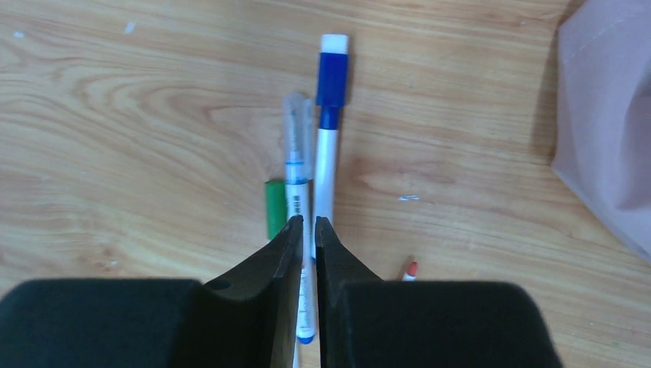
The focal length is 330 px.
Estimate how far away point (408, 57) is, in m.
0.152
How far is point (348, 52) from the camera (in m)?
0.155
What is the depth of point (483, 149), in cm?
15.6
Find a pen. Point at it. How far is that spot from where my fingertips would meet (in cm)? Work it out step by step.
Where the fingertips would meet: pixel (309, 225), depth ≈ 14.9 cm
Pen: pixel (297, 105), depth ≈ 16.1 cm
Forward = object depth − fingertip depth = 16.1 − 14.9 = 1.2 cm
Right of the fingertips ≈ -0.6 cm
Down from the fingertips ≈ -5.7 cm
Straight-line distance = √(forward² + right² + down²) = √(1.2² + (-0.6)² + (-5.7)²) = 5.9 cm
